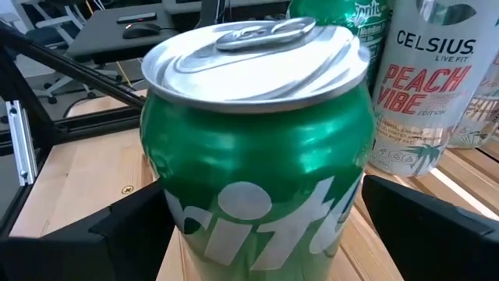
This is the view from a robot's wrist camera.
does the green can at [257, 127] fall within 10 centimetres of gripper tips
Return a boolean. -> true
